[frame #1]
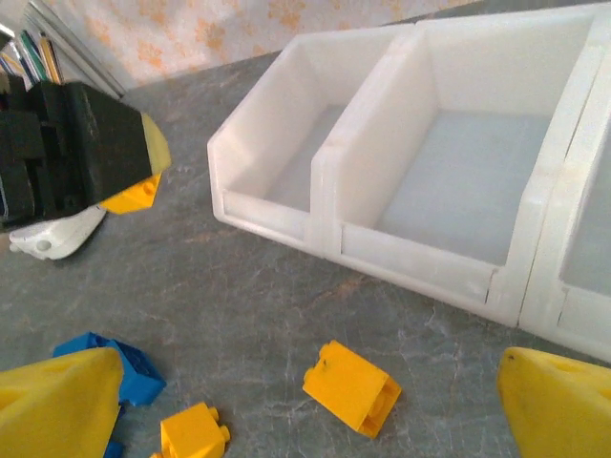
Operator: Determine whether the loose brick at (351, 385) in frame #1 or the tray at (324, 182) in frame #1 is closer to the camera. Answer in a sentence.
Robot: Depth-wise, of the loose brick at (351, 385) in frame #1 and the tray at (324, 182) in frame #1, the nearer is the loose brick.
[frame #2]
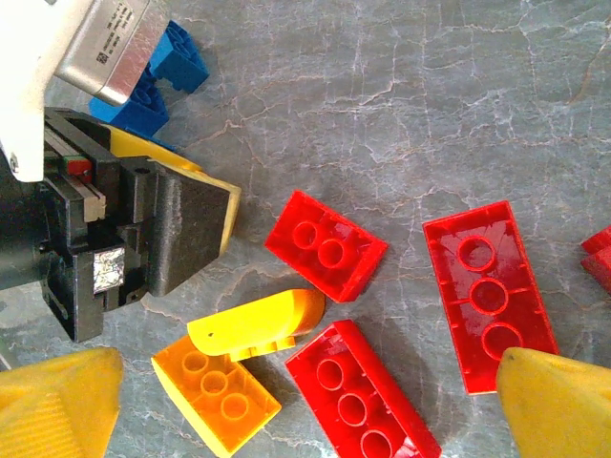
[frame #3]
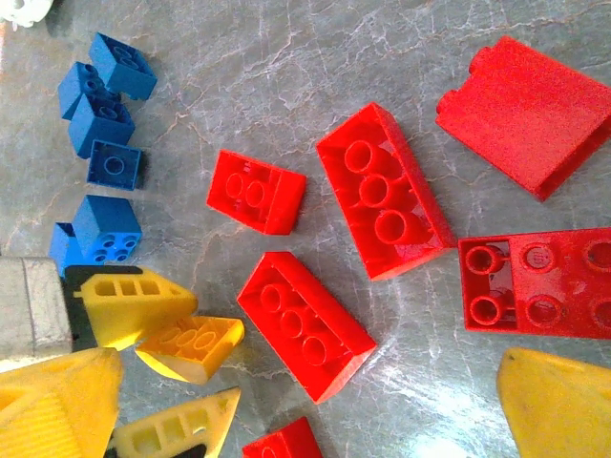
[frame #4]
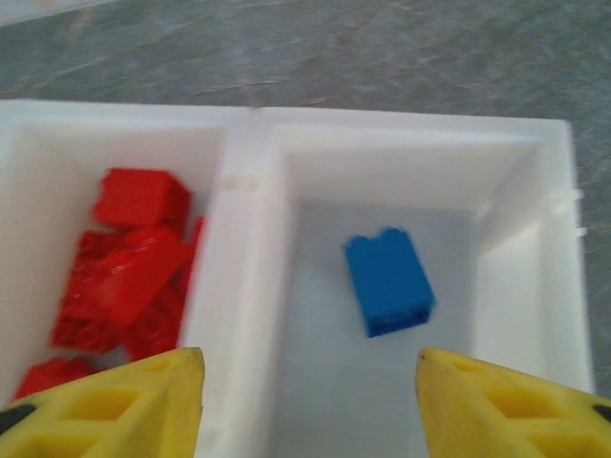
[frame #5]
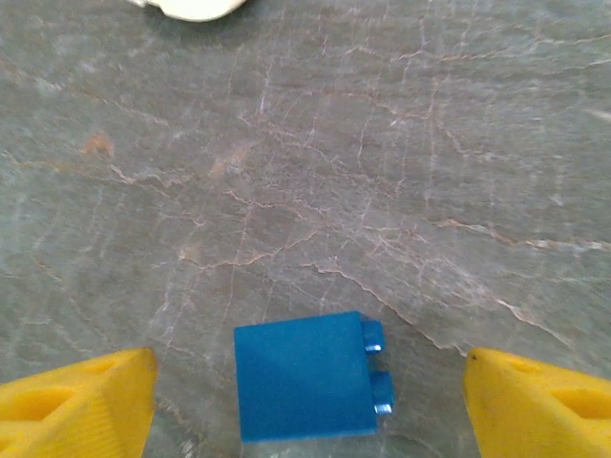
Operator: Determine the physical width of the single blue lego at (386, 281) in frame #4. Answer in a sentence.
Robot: To fit around the single blue lego at (386, 281) in frame #4, the fingers should spread 3.3 cm.
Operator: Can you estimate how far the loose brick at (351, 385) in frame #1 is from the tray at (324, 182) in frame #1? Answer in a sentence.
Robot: distance from the tray at (324, 182) in frame #1 to the loose brick at (351, 385) in frame #1 is roughly 11.9 cm
